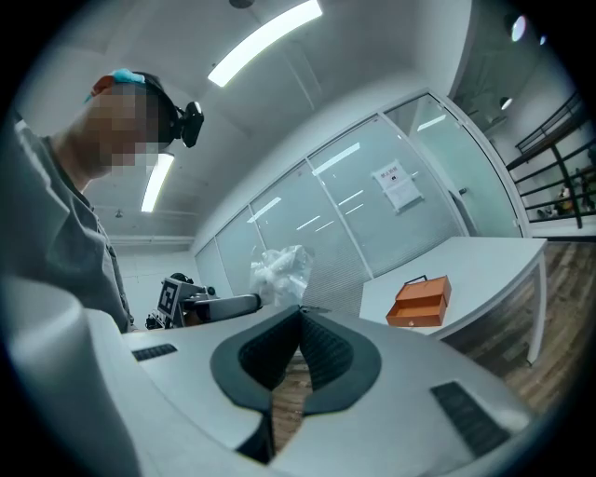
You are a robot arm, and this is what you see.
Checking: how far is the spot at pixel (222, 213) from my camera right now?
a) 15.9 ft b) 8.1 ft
b
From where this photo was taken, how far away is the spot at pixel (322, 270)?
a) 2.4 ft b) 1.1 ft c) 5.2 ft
c
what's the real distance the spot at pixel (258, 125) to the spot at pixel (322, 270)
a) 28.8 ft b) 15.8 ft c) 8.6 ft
c
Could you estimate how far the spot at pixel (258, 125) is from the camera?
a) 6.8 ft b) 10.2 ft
a
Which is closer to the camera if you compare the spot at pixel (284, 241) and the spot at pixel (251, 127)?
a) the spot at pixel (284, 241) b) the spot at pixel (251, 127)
a
